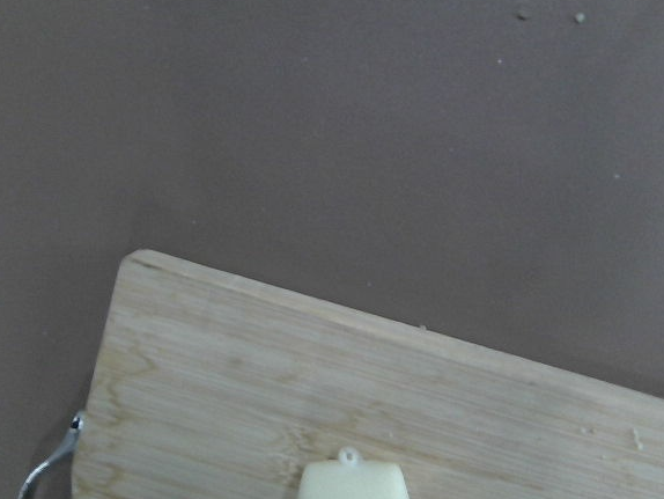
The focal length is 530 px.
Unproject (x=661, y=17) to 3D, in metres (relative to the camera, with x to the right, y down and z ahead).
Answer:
(0.111, -0.078, 0.179)

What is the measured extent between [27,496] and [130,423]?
0.205ft

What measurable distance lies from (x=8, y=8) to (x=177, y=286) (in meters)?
0.112

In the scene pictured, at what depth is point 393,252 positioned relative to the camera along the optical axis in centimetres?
19.2

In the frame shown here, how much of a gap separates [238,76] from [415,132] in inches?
2.53

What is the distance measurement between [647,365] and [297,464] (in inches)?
5.21

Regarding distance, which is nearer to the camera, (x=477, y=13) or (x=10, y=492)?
(x=477, y=13)

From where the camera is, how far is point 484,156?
18.7 centimetres

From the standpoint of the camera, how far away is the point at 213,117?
18.7cm

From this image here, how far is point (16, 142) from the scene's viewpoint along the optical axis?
7.47 inches

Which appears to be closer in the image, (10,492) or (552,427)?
(552,427)

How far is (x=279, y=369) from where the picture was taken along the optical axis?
18.0 centimetres

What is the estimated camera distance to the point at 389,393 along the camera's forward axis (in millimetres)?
181

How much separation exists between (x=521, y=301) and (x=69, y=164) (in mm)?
169

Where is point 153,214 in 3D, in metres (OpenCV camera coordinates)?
(-0.064, -0.012, 0.192)

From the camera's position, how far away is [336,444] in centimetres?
18.4

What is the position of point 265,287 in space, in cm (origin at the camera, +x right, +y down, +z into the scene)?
(-2.3, 1.3, 18.3)

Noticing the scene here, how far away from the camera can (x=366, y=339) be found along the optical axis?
0.588 ft

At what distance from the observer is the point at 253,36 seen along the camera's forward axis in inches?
7.20

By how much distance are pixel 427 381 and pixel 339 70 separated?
11.1 cm
